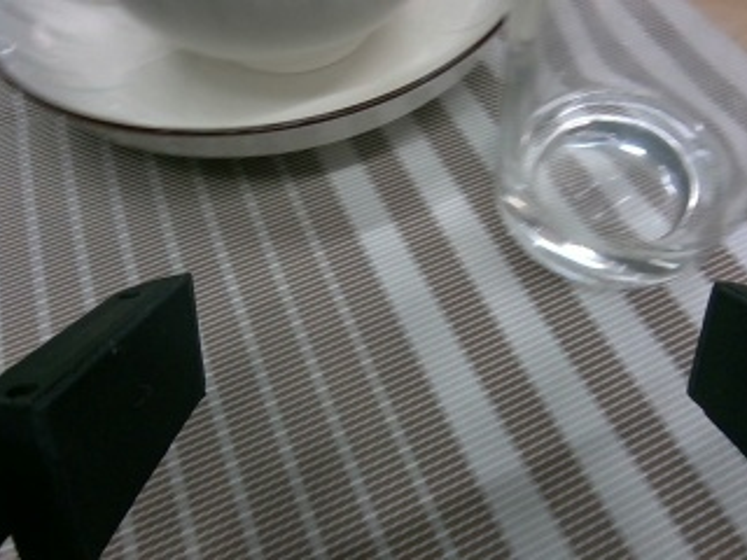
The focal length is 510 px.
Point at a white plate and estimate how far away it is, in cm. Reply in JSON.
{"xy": [180, 103], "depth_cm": 16.6}
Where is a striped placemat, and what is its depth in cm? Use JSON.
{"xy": [449, 414], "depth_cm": 12.2}
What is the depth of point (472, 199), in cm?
15.2
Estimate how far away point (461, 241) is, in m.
0.145
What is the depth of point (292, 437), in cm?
12.1
